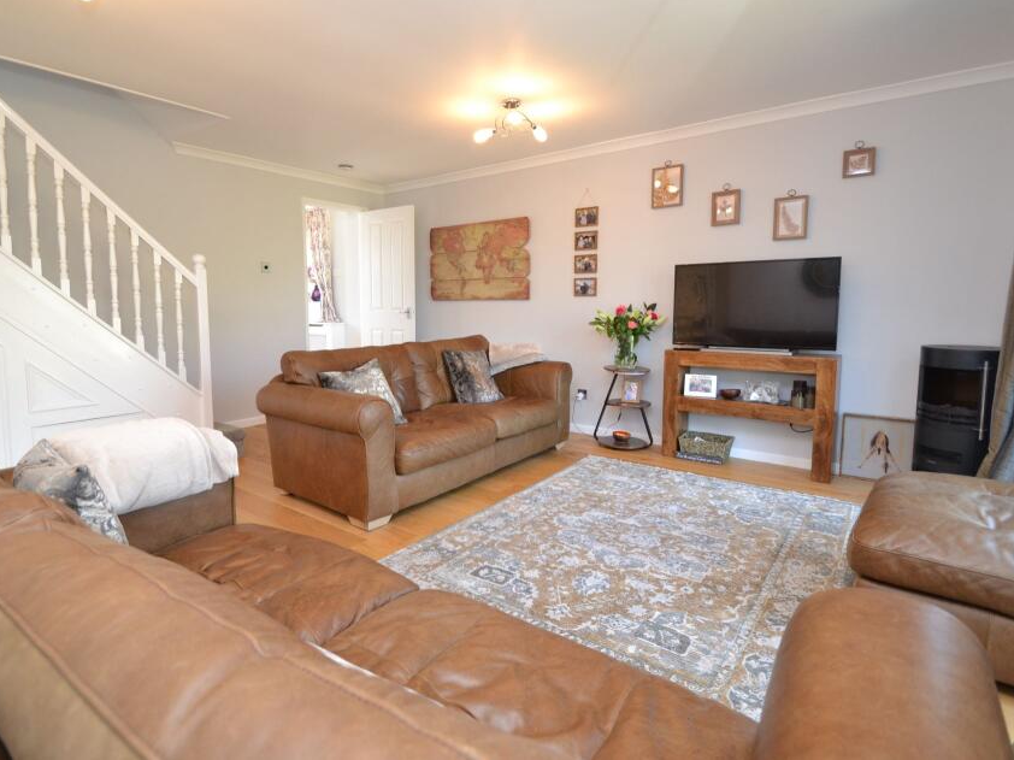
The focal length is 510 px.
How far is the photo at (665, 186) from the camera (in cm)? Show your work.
Edge pixels: (667, 162), (667, 208)
True size ≈ 32.5 cm
Apparent size = 208 - 162 = 46 px
Distance from the camera = focal length · true size / apparent size = 510 · 32.5 / 46 = 360.3 cm
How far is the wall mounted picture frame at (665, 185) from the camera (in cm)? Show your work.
Edge pixels: (667, 162), (667, 208)
True size ≈ 32.5 cm
Apparent size = 208 - 162 = 46 px
Distance from the camera = focal length · true size / apparent size = 510 · 32.5 / 46 = 360.3 cm
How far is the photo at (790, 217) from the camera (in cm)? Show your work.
Edge pixels: (790, 194), (790, 240)
True size ≈ 29.4 cm
Apparent size = 240 - 194 = 46 px
Distance from the camera = focal length · true size / apparent size = 510 · 29.4 / 46 = 326.0 cm
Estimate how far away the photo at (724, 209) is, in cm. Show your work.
Edge pixels: (726, 187), (726, 225)
True size ≈ 26.3 cm
Apparent size = 225 - 187 = 38 px
Distance from the camera = focal length · true size / apparent size = 510 · 26.3 / 38 = 353.0 cm
